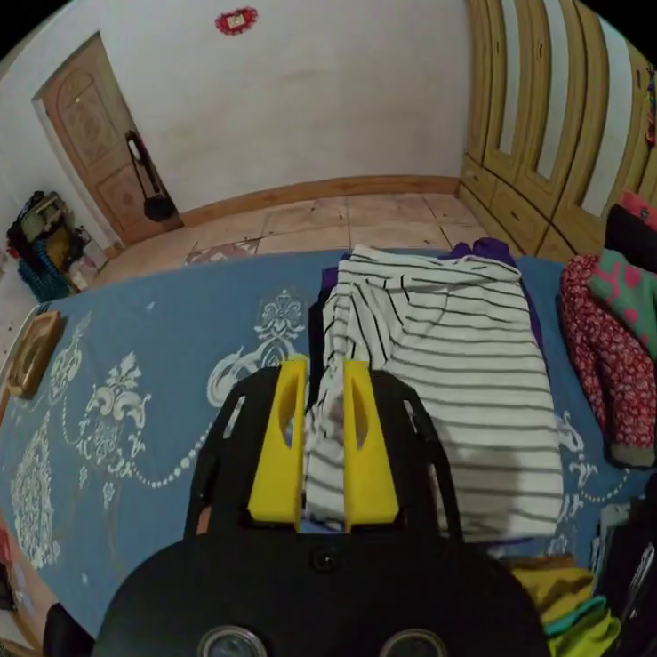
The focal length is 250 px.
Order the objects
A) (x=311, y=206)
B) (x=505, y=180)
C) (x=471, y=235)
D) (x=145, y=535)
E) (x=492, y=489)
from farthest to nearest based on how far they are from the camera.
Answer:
(x=311, y=206), (x=471, y=235), (x=505, y=180), (x=145, y=535), (x=492, y=489)

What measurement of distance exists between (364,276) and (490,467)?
36.4 centimetres

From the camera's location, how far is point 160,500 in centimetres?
34.7

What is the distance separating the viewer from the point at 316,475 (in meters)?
0.267

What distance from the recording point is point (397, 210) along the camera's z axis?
2.145m

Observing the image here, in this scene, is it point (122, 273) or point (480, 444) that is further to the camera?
point (122, 273)

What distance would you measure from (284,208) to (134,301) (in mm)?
2042

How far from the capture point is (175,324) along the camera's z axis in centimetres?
62.9

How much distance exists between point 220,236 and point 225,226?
21.2 centimetres

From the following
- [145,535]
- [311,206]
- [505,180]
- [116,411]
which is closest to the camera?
[145,535]

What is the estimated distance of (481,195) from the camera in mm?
1797

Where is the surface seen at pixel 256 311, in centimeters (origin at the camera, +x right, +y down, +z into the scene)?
(-17.9, -4.5, 60.6)

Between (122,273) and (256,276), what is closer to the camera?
(256,276)

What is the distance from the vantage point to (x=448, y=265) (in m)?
0.431

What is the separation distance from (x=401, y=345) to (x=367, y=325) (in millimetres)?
64

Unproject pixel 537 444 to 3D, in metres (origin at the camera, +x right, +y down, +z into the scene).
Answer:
(0.285, 0.142, 0.239)

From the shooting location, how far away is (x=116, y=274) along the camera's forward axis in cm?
245.2

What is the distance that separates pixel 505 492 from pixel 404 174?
275.1cm

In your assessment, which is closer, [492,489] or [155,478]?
[492,489]

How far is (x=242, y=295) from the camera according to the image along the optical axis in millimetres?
649

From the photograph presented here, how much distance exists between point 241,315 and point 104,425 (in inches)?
19.13

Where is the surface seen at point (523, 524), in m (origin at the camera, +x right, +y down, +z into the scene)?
(0.243, 0.225, 0.182)

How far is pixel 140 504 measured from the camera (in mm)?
339
